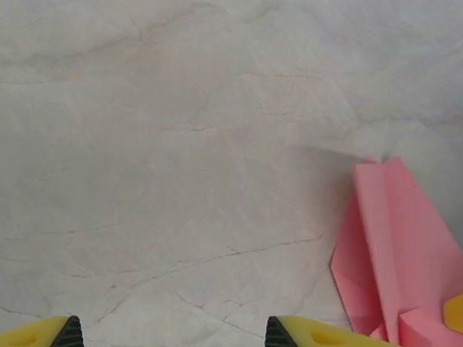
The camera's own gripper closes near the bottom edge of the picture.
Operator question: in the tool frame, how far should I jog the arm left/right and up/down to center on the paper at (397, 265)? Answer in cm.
14 cm right; 10 cm down
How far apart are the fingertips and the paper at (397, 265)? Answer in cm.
23 cm
